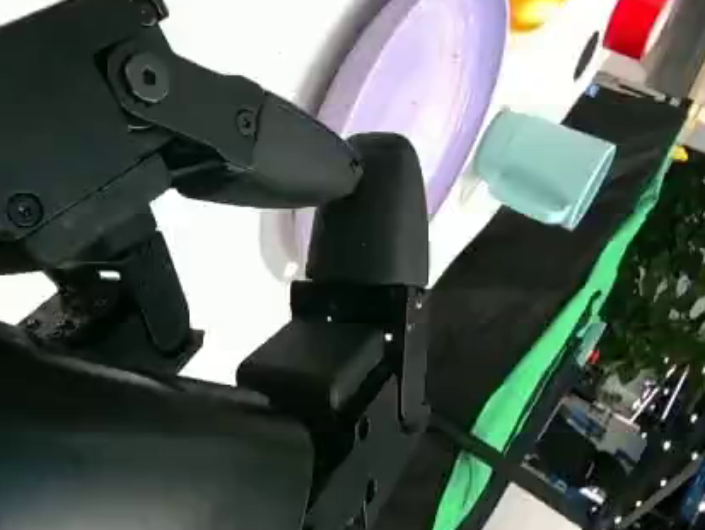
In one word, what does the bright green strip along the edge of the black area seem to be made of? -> Fabric
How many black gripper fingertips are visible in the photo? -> Two fingertips
Taking depth into account, what's the distance between the plate at (420,64) and the mug at (543,166)? I need it in centimetres. Tell me briefly. -> I get 20.0cm.
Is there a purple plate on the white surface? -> Yes, a purple plate is on the white surface.
Are the camera and the plate at (420,64) less than 20cm apart? (Y/N) -> N
Depth reading at the mug at (543,166)? I need it in centimetres. Tell me briefly. -> That's 54.0cm.
the depth at the spot at (301,86)? I need it in centimetres. Tell me briefly. -> I'd say 29.6cm.
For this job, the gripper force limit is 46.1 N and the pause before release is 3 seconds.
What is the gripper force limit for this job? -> 46.1 N
